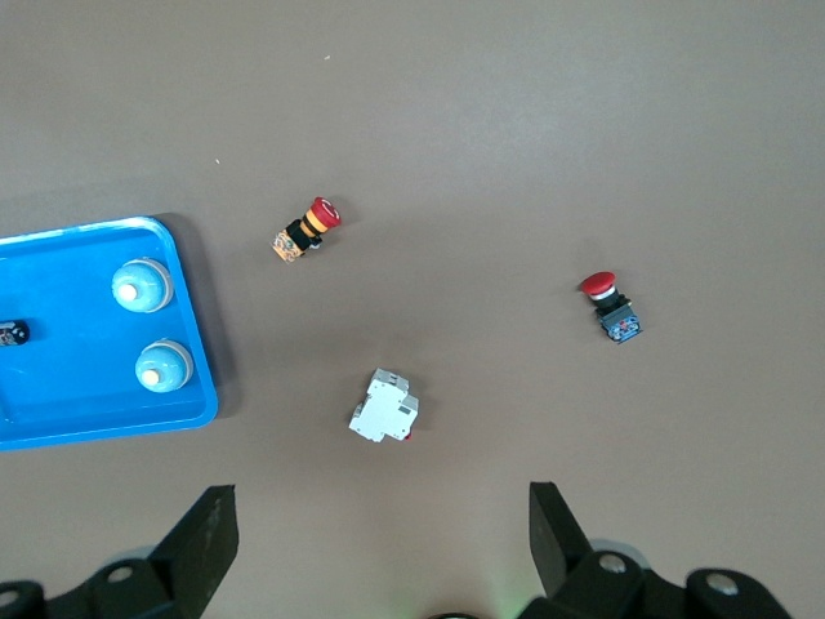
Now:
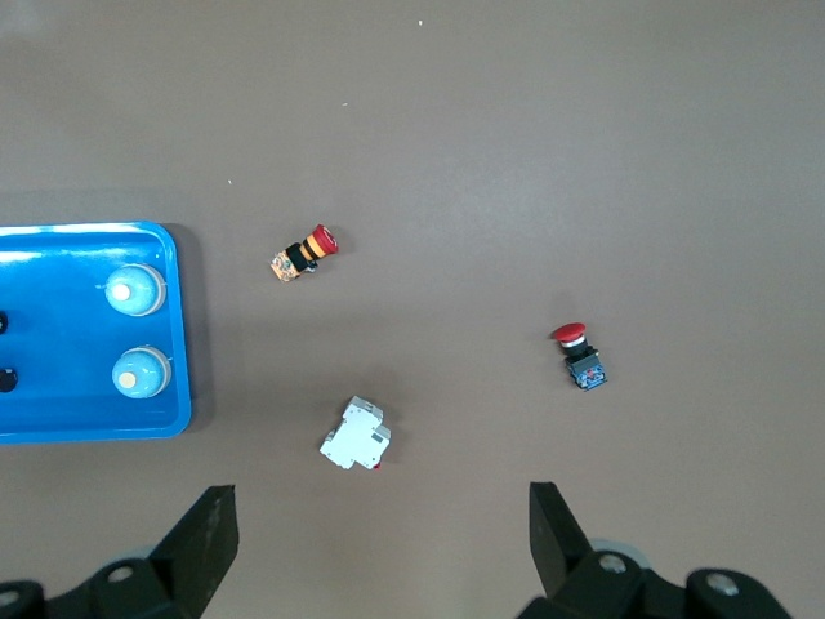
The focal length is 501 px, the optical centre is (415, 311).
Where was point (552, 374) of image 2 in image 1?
[582, 328]
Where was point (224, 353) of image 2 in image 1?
[241, 340]
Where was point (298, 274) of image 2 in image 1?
[302, 252]
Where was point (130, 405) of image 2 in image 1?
[159, 399]
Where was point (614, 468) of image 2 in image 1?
[655, 418]
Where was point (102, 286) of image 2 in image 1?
[109, 288]
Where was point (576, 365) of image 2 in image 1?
[608, 318]
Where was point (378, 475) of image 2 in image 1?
[410, 445]
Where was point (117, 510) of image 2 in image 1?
[166, 495]
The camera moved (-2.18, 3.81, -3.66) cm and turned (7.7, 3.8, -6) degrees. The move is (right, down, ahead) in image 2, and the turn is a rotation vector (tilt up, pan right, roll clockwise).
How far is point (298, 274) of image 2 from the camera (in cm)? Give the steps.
Match in image 1: (302, 252)
Lens distortion: small
Corrected for the turn = (302, 252) rotated by (-7.7, -3.8, 6) degrees = (271, 306)
Disparity in y = 306 − 274 = 32 px
Pixels from centre = 306 − 311 = -5 px
Depth = (focal length × move down − pixels from centre × move ahead) / disparity = (501 × 3.81 − (-5) × (-3.66)) / 32 = (1908.81 − 18.3) / 32 = 1890.51 / 32 = 59.1 cm
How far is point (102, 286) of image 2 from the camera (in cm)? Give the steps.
Match in image 1: (109, 288)
Lens distortion: small
Corrected for the turn = (109, 288) rotated by (-7.7, -3.8, 6) degrees = (63, 321)
Disparity in x = 63 − 102 = -39 px
Pixels from centre = 63 − 415 = -352 px
Depth = (focal length × move right − pixels from centre × move ahead) / disparity = (501 × (-2.18) − (-352) × (-3.66)) / (-39) = (-1092.18 − 1288.32) / (-39) = -2380.5 / (-39) = 61.0 cm
